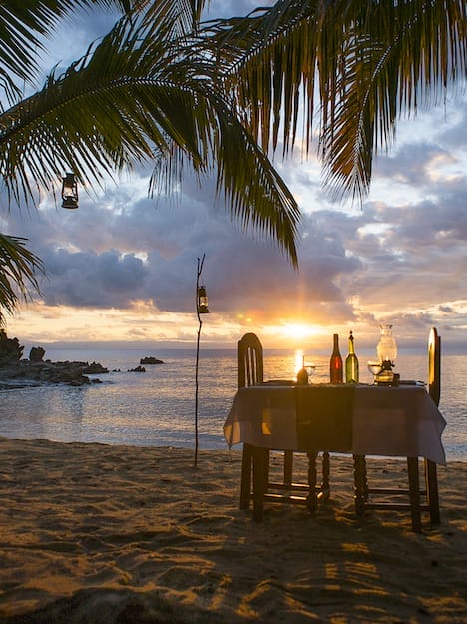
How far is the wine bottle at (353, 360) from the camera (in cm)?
372.7
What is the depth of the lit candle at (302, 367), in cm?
347.9
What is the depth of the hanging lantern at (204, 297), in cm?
571.1
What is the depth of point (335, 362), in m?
3.746
